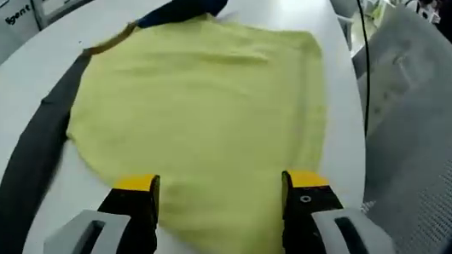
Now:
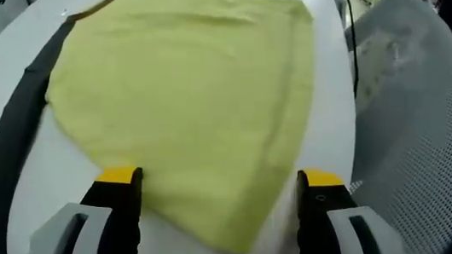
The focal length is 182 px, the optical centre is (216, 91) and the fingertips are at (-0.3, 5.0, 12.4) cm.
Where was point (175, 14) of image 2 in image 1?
[192, 54]
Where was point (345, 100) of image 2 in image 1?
[356, 129]
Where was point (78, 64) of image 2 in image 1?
[98, 102]
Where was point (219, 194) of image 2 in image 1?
[237, 223]
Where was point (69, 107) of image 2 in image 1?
[91, 144]
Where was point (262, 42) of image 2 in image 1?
[276, 81]
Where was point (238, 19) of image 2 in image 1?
[251, 57]
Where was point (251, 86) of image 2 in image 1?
[268, 127]
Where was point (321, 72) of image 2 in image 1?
[332, 105]
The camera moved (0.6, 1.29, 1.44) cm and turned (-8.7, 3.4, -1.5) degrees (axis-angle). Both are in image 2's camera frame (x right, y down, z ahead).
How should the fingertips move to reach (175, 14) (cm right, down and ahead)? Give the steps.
Same point in image 1: (192, 54)
Lens distortion: small
Without the rotation = (192, 54) rotated by (8.7, -3.4, 1.5) degrees = (181, 23)
Disparity in y = 23 − 14 = 9 px, too small to triangulate
Estimated depth ≈ 24.3 cm
Right of the camera ≈ -6.1 cm
Down from the camera ≈ -11.3 cm
From the fingertips = (right, down, depth) − fingertips = (-6.1, -11.3, 24.3) − (-0.3, 5.0, 12.4) = (-5.8, -16.3, 11.9) cm
Between the fingers? no
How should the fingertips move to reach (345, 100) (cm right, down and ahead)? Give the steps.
Same point in image 1: (356, 129)
Lens distortion: too large to triangulate
Estimated depth ≈ 16.9 cm
Right of the camera ≈ 14.7 cm
Down from the camera ≈ 1.0 cm
From the fingertips = (right, down, depth) − fingertips = (14.7, 1.0, 16.9) − (-0.3, 5.0, 12.4) = (15.0, -4.0, 4.5) cm
Between the fingers? no
